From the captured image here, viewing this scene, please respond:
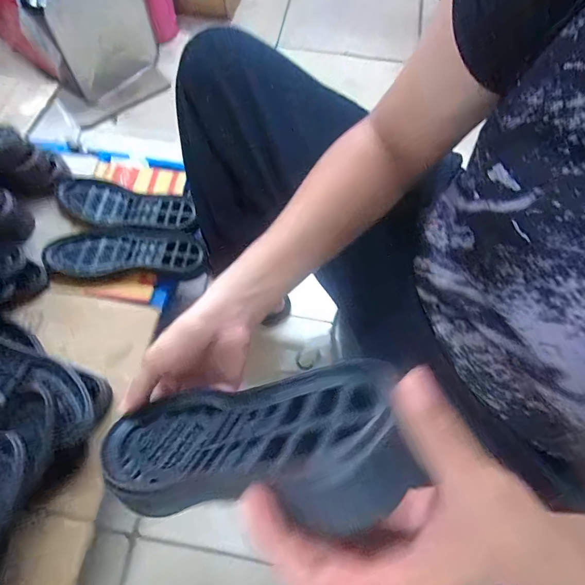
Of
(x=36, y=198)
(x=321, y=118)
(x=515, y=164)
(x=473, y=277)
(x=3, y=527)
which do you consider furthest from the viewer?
(x=36, y=198)

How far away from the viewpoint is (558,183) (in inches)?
7.97

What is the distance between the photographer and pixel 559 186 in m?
0.203

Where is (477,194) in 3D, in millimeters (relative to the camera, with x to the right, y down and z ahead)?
(114, -60, 243)

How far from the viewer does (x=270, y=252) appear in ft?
1.063

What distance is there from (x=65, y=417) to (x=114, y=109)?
31.92 inches

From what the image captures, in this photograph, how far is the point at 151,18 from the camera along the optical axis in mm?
1024

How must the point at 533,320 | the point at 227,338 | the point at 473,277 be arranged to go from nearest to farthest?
the point at 533,320 → the point at 473,277 → the point at 227,338

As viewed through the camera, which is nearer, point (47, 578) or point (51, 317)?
point (47, 578)

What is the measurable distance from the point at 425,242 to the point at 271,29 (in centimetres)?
130.2

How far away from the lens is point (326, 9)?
1.177 metres

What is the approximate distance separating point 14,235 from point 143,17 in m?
0.714

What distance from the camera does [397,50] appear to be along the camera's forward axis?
130.4cm

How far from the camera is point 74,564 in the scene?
47.5 cm

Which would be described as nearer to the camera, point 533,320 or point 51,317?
point 533,320

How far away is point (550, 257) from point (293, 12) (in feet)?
4.179

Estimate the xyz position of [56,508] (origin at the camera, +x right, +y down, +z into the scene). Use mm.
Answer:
(-283, 259, 476)

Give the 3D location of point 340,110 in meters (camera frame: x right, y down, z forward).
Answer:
(0.064, -0.243, 0.529)

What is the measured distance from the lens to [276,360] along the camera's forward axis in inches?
26.70

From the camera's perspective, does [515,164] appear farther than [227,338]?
No

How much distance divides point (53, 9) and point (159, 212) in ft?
1.820

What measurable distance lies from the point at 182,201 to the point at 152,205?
50mm

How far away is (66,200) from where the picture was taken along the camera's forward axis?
26.67 inches
